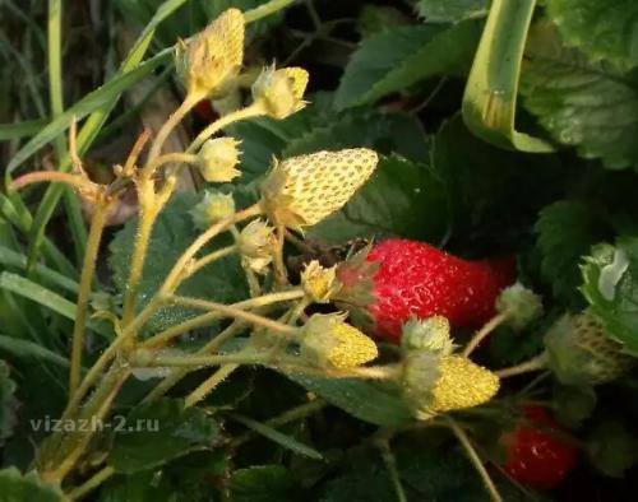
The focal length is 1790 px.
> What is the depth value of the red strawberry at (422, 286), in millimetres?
Maybe 261mm.
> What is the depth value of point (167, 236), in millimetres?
Maybe 279mm.
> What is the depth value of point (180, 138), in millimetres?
Maybe 330mm.
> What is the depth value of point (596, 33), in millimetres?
Maybe 255mm.
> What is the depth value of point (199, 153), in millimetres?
Maybe 227mm.
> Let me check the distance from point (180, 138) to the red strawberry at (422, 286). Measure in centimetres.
I get 8cm.
